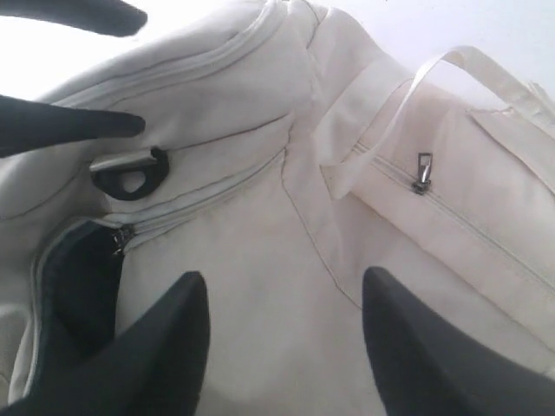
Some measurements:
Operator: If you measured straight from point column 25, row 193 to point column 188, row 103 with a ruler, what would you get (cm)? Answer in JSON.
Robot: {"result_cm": 9.5}
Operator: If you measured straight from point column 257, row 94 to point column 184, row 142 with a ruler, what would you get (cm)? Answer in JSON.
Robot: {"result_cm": 4.9}
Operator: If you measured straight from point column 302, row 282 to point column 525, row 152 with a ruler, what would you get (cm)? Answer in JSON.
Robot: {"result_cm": 18.4}
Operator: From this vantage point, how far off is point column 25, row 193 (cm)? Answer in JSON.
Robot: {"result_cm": 22.0}
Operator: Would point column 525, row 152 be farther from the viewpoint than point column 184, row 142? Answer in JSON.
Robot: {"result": true}
